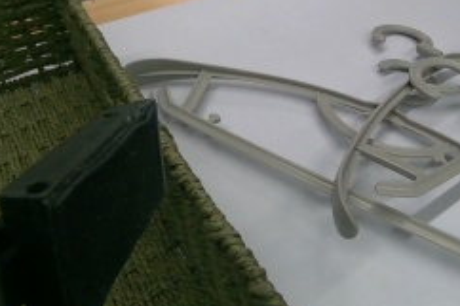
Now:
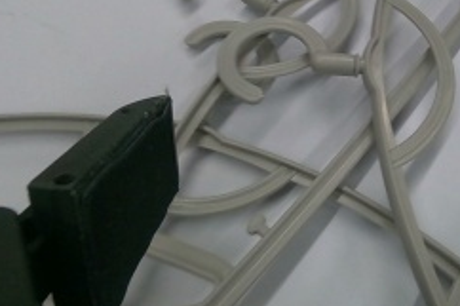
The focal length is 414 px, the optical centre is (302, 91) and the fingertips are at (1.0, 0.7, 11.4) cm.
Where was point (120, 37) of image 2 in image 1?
[332, 56]
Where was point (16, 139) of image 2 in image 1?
[271, 95]
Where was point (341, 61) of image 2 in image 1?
out of view
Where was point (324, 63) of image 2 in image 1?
out of view
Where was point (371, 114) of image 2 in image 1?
out of view
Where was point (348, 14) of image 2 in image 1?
out of view
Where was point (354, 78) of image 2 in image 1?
out of view
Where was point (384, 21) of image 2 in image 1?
out of view
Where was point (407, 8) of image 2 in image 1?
out of view
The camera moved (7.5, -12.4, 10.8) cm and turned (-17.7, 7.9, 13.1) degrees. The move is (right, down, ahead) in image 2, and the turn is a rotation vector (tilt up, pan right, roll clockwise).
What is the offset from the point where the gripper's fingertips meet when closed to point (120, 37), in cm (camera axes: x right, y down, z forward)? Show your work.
Match in image 1: (332, 56)
Lens distortion: small
With the camera's turn undone = (332, 56) rotated by (17.7, -7.9, -13.1) degrees = (250, -80)
Shift in x = 250 - 120 = 130 px
Pixels from centre = 250 - 302 = -52 px
Depth = (focal length * move right - pixels from centre * move ahead) / shift = (414 * 7.5 - (-52) * 10.8) / 130 = (3105 - (-561.6)) / 130 = 3666.6 / 130 = 28.2 cm
Right of the camera = (x - centre x) * depth / focal length = (120 - 302) * 28.2 / 414 = -12.4 cm
Down from the camera = (y - centre y) * depth / focal length = (37 - 91) * 28.2 / 414 = -3.7 cm
Offset = (right, down, depth) - fingertips = (-12.4, -3.7, 28.2) - (1.0, 0.7, 11.4) = (-13.4, -4.4, 16.8) cm
Would the fingertips close on that exact spot? no
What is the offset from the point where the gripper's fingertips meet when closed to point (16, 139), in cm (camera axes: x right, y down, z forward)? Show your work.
Match in image 1: (271, 95)
Lens distortion: small
With the camera's turn undone = (271, 95) rotated by (17.7, -7.9, -13.1) degrees = (197, -23)
Shift in x = 197 - 16 = 181 px
Pixels from centre = 197 - 302 = -105 px
Depth = (focal length * move right - pixels from centre * move ahead) / shift = (414 * 7.5 - (-105) * 10.8) / 181 = (3105 - (-1134)) / 181 = 4239 / 181 = 23.4 cm
Right of the camera: about -16.4 cm
Down from the camera: about 2.8 cm
Offset = (right, down, depth) - fingertips = (-16.4, 2.8, 23.4) - (1.0, 0.7, 11.4) = (-17.4, 2.1, 12.0) cm
Would the fingertips close on that exact spot? no
